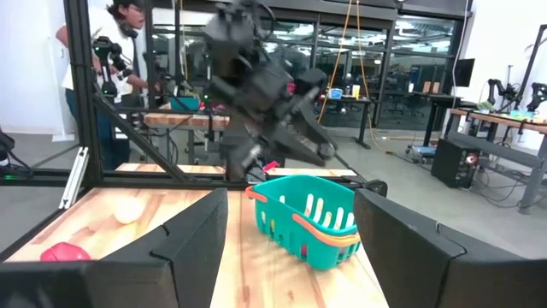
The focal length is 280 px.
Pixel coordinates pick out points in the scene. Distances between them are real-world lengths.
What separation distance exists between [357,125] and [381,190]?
4.73 m

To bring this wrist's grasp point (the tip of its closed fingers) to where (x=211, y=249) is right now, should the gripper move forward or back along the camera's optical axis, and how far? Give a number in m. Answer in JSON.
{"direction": "back", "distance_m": 0.027}

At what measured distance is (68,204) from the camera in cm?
60.4

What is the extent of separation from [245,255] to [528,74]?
4.35m

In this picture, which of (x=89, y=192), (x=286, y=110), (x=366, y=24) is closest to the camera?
(x=286, y=110)

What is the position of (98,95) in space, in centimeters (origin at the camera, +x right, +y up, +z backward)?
(-41.3, 13.3, -64.6)

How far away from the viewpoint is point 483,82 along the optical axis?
12.085 ft

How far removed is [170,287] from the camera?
0.06 metres

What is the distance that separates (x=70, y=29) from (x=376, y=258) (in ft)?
2.51

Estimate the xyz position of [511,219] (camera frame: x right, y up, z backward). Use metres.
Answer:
(2.265, -0.634, -2.613)

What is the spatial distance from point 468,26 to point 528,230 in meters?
3.25

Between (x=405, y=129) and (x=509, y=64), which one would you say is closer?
(x=509, y=64)

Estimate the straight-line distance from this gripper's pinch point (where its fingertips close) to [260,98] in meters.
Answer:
0.26

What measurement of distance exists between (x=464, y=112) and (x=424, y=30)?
2.15 metres

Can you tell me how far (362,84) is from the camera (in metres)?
4.79

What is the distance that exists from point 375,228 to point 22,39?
15.811 ft

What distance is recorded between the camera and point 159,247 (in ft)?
0.20

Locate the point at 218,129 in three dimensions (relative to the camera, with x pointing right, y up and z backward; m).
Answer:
(-0.344, 0.144, -1.718)

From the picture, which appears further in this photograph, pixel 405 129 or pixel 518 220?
pixel 405 129

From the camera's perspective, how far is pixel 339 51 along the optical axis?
465.7 centimetres

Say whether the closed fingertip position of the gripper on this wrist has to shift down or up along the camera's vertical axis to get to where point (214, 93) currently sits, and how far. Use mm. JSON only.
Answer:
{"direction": "up", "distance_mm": 104}

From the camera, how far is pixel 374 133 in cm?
514.3

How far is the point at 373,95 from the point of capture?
192.35 inches

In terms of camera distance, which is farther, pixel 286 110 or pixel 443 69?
pixel 443 69

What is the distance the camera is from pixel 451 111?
137.07 inches

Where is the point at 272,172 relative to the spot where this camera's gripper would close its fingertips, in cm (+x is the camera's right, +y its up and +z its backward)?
(-1.6, -4.0, -72.2)

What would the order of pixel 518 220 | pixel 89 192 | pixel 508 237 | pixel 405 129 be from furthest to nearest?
1. pixel 405 129
2. pixel 518 220
3. pixel 508 237
4. pixel 89 192
